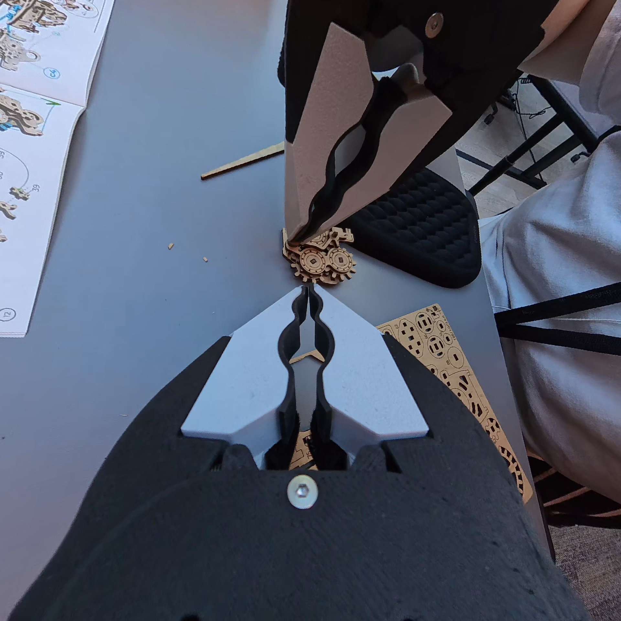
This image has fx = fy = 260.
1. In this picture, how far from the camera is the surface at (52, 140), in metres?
0.150 metres
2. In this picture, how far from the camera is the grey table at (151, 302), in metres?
0.148 metres
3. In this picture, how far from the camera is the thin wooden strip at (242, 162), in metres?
0.202 metres
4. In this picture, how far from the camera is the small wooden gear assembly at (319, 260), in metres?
0.189 metres
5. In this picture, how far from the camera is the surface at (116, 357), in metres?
0.134 metres
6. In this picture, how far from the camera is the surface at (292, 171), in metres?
0.130 metres
